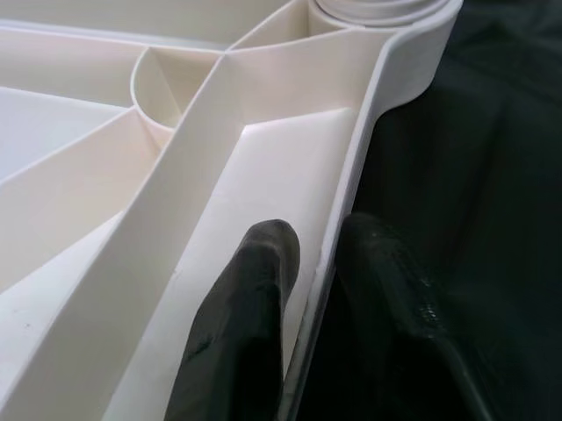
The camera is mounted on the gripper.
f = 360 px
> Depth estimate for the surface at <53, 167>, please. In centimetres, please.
Looks like 13.1cm.
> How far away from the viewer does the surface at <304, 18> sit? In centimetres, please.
I'd estimate 15.4cm.
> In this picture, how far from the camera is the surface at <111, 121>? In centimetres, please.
Looks like 14.0cm.
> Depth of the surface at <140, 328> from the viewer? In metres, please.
0.118m.
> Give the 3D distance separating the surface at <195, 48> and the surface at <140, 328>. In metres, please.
0.123m
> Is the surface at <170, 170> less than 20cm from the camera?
yes
